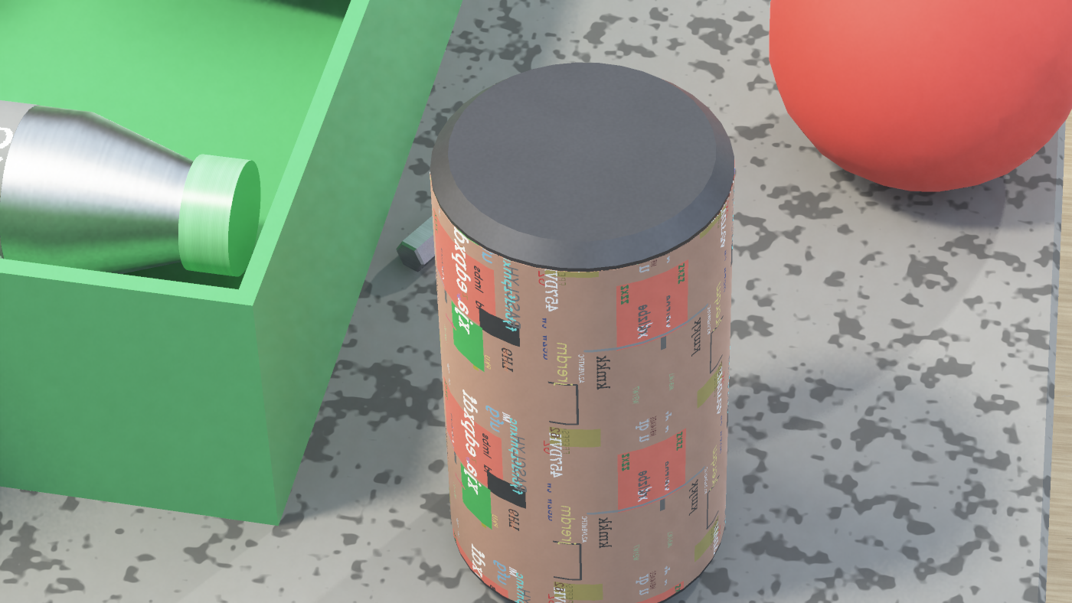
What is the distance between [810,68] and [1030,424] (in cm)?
10.7

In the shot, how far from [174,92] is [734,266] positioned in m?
0.17

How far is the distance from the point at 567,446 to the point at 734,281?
140mm

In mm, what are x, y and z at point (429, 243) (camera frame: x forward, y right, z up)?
(851, -28, 15)

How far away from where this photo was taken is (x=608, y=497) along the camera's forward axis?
734mm

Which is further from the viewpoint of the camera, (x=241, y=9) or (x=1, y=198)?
(x=241, y=9)

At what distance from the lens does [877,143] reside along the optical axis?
0.83 meters

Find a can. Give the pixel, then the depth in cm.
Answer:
(585, 332), 69.7 cm

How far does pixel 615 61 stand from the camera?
0.91 meters

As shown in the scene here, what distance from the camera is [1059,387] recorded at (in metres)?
1.81

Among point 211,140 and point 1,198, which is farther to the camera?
point 211,140

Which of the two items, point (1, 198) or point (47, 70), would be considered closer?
point (1, 198)

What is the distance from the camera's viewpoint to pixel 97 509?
797 mm

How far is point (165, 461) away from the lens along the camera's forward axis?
0.78m

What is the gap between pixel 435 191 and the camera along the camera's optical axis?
70.1 centimetres

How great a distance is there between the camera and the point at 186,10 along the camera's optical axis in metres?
0.93

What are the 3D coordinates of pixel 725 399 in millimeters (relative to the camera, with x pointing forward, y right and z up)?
(746, 43, -22)

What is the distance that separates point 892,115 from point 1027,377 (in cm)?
7.4
